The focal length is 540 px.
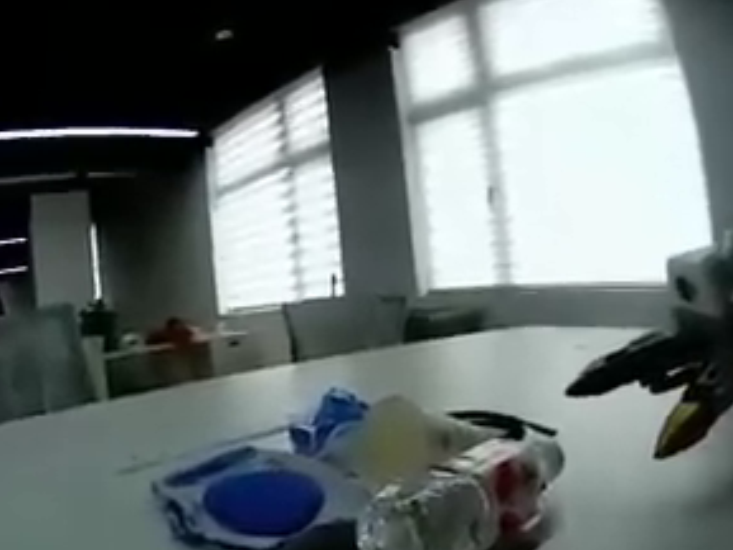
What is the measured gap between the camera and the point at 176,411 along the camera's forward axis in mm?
837

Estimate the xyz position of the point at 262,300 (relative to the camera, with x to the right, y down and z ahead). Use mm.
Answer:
(-916, 212, 4702)

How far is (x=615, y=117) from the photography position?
2420mm

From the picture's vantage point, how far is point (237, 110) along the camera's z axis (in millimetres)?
4900

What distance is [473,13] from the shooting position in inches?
118.80

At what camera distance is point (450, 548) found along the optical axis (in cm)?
25.0

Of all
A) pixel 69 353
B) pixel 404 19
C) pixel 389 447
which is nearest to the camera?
pixel 389 447

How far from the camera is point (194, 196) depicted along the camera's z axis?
5.49 m

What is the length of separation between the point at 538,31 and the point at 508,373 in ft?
8.08

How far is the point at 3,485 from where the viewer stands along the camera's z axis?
0.47 metres

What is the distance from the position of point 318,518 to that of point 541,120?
2.79 metres

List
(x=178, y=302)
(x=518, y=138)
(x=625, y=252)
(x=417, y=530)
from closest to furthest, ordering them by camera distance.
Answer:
(x=417, y=530), (x=625, y=252), (x=518, y=138), (x=178, y=302)

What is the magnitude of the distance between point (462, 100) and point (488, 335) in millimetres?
1901

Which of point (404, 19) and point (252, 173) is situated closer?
point (404, 19)

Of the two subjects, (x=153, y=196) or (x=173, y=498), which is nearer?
(x=173, y=498)

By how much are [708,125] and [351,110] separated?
2407mm

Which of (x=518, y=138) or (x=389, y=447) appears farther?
(x=518, y=138)

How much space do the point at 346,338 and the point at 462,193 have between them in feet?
4.89

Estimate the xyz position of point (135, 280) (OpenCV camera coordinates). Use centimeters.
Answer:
(-288.2, -3.9, 636.0)

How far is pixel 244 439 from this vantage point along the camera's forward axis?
0.61 metres

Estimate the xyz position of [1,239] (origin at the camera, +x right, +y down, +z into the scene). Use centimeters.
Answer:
(-426.5, -68.5, 534.4)

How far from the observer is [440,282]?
3291mm

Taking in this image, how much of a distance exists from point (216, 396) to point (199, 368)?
9.360 feet
